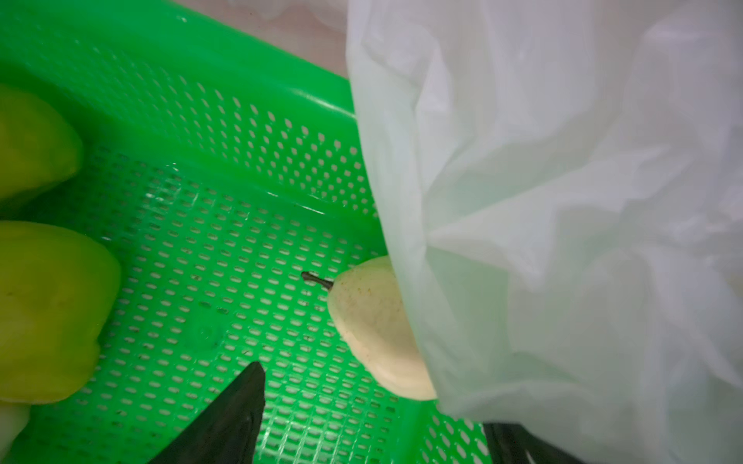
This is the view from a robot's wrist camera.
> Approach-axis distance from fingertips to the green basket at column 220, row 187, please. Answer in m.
Roughly 0.105 m.
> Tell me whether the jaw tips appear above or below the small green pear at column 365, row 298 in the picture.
Below.
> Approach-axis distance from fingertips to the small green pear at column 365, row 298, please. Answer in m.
Roughly 0.040 m.
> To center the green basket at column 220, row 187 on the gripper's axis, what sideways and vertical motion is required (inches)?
4.0 in to the left; 1.2 in up.
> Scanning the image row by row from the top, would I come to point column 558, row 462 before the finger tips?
No.
